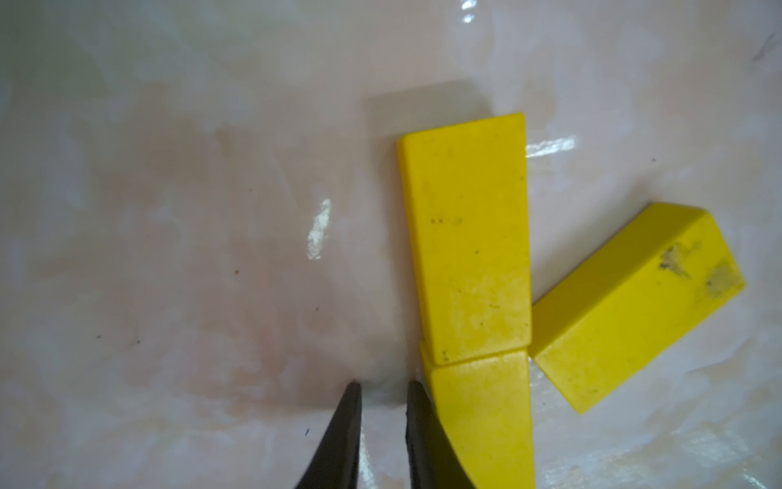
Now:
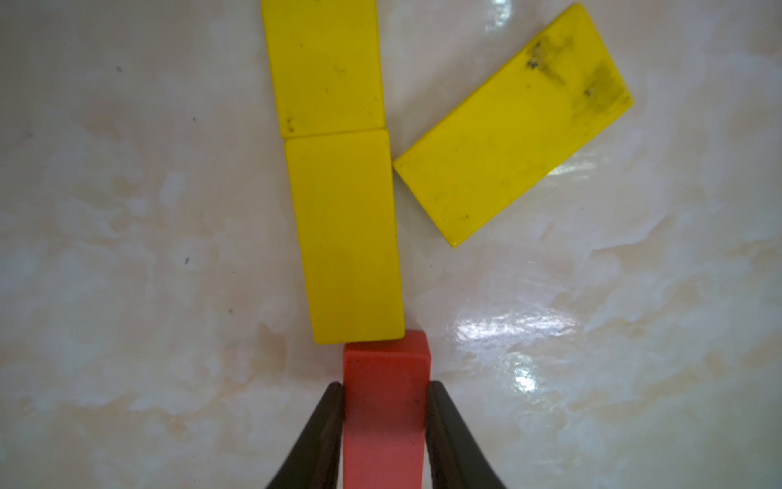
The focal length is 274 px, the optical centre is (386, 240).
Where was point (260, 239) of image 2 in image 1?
[379, 404]
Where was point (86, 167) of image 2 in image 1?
[201, 364]
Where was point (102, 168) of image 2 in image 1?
[218, 363]
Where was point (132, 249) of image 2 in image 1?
[250, 429]
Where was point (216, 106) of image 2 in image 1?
[336, 295]
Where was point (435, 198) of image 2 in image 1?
[569, 378]
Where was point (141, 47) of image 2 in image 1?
[257, 249]
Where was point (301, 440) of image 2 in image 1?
on the gripper
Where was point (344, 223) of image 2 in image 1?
[485, 410]
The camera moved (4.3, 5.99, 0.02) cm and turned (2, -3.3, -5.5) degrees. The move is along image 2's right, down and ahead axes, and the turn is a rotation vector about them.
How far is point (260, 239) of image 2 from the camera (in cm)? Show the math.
Same point in image 1: (379, 404)
Lens distortion: small, but non-square pixels can throw off triangulation
Estimated depth ≈ 9.8 cm
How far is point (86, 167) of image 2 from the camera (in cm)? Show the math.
Same point in image 1: (201, 364)
Lens distortion: small
Corrected for the turn = (201, 364) rotated by (-2, 3.3, 5.5) degrees = (210, 353)
Parallax in y = 353 - 167 = 186 px
Pixels from centre = 353 - 240 = 113 px
Depth = (focal length × move down - pixels from centre × move ahead) / parallax = (274 × 5.99 - 113 × 0.02) / 186 = (1641.26 - 2.26) / 186 = 1639 / 186 = 8.8 cm
